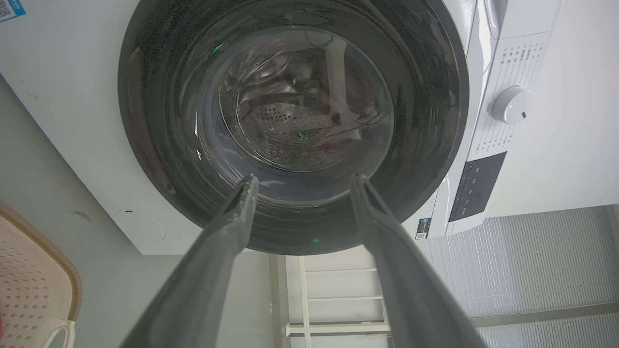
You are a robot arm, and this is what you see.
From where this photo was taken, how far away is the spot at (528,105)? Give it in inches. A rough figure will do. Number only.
14
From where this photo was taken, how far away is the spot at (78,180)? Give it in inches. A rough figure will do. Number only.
20
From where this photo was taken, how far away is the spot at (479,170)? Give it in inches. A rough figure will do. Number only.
17
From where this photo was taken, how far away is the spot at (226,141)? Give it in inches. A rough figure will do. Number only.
17
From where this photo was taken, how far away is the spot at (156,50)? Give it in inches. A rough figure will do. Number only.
12
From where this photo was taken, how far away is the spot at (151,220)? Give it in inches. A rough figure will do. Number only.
21
